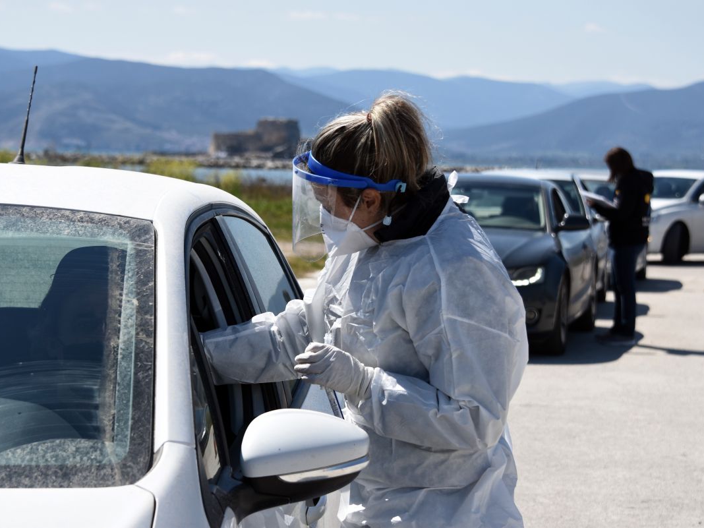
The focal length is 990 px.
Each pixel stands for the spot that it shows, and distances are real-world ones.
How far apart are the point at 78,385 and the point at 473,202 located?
9908 mm

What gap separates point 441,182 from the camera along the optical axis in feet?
8.52

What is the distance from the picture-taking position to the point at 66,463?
6.11 ft

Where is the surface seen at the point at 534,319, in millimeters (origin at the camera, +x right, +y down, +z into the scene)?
(1843, 560, 9987)

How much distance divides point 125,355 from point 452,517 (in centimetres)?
93

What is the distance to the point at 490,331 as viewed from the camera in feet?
7.82

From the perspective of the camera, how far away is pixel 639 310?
46.6 feet

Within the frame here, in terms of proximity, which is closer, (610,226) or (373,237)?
(373,237)

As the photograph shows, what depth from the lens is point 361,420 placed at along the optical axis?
2516 mm

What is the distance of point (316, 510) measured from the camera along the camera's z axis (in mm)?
2612

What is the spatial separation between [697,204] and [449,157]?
58.5 ft

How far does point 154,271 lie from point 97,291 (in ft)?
0.50

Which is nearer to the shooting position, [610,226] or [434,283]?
[434,283]

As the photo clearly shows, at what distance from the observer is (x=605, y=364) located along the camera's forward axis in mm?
9997

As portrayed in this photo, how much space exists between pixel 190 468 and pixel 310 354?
61 centimetres

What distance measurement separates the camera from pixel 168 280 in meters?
2.14

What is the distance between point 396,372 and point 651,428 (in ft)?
18.0

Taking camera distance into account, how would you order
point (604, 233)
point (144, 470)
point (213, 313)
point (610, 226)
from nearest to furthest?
point (144, 470), point (213, 313), point (610, 226), point (604, 233)

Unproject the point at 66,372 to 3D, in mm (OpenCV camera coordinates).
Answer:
(-610, 232, 2116)

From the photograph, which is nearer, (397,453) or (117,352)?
(117,352)

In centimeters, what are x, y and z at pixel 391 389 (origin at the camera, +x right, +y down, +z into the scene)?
(9, 30, 235)

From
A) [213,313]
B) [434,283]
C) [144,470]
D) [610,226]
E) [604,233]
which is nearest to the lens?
[144,470]

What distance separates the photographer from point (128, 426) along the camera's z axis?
6.28 ft
